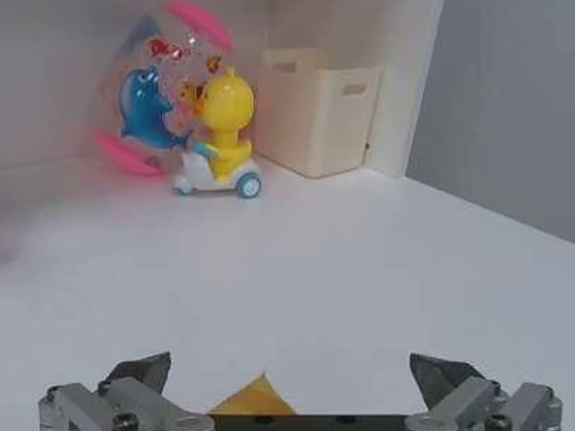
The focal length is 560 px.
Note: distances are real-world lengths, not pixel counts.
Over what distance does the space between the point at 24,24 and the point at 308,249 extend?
334 millimetres

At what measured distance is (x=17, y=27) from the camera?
50.5cm

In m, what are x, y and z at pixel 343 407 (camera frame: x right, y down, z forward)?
(0.030, 0.105, 0.300)

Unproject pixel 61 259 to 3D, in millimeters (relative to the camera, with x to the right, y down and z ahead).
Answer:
(-167, 33, 400)

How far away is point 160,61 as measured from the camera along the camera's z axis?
1.716 ft

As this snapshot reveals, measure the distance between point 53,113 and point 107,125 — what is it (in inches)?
2.41

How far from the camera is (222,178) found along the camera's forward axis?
54.2 centimetres

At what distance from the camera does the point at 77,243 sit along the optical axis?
423 millimetres

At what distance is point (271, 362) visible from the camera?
1.073 feet

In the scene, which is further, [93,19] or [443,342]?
[93,19]

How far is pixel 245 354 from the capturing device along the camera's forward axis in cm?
33.1

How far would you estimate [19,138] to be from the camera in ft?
1.788

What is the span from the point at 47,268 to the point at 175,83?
22.7 centimetres

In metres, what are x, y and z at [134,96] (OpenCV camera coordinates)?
(-0.145, -0.113, 0.524)

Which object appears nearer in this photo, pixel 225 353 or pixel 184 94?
pixel 225 353

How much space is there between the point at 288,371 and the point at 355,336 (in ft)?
0.199

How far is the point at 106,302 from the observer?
1.180 feet

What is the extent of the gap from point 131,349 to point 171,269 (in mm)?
95

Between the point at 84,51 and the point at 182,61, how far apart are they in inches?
4.44

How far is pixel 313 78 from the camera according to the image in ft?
1.903
